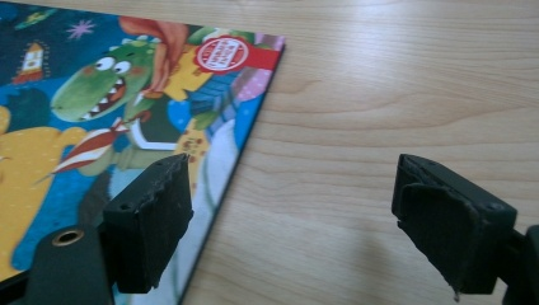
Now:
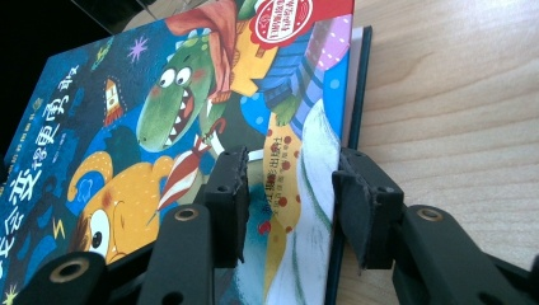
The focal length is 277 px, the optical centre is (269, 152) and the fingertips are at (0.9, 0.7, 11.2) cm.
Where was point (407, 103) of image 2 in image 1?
[294, 113]
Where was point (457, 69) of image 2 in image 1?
[332, 98]
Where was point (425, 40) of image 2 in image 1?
[317, 69]
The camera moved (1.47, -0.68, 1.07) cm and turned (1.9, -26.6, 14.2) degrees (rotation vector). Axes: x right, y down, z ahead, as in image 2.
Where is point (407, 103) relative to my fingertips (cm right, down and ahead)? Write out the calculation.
Same point in image 1: (294, 113)
Lens distortion: small
With the camera's turn undone = (294, 113) rotated by (-1.9, 26.6, -14.2) degrees = (426, 94)
Shift in x = 426 − 407 = 19 px
Pixels from centre = 426 − 269 = 157 px
Depth = (focal length × move right − pixels from centre × move ahead) / shift = (277 × 1.47 − 157 × 1.07) / 19 = (407.19 − 167.99) / 19 = 239.2 / 19 = 12.6 cm
Right of the camera = (x − centre x) × depth / focal length = (407 − 269) × 12.6 / 277 = 6.3 cm
Down from the camera = (y − centre y) × depth / focal length = (103 − 152) × 12.6 / 277 = -2.2 cm
From the fingertips = (right, down, depth) − fingertips = (6.3, -2.2, 12.6) − (0.9, 0.7, 11.2) = (5.4, -2.9, 1.4) cm
Between the fingers? no
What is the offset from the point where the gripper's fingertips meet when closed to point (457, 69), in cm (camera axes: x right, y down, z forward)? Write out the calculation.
Same point in image 1: (332, 98)
Lens distortion: small
With the camera's turn undone = (332, 98) rotated by (-1.9, 26.6, -14.2) degrees = (474, 60)
Shift in x = 474 − 457 = 17 px
Pixels from centre = 474 − 269 = 205 px
Depth = (focal length × move right − pixels from centre × move ahead) / shift = (277 × 1.47 − 205 × 1.07) / 17 = (407.19 − 219.35) / 17 = 187.84 / 17 = 11.0 cm
Right of the camera = (x − centre x) × depth / focal length = (457 − 269) × 11.0 / 277 = 7.5 cm
Down from the camera = (y − centre y) × depth / focal length = (69 − 152) × 11.0 / 277 = -3.3 cm
From the fingertips = (right, down, depth) − fingertips = (7.5, -3.3, 11.0) − (0.9, 0.7, 11.2) = (6.6, -4.0, -0.2) cm
Between the fingers? no
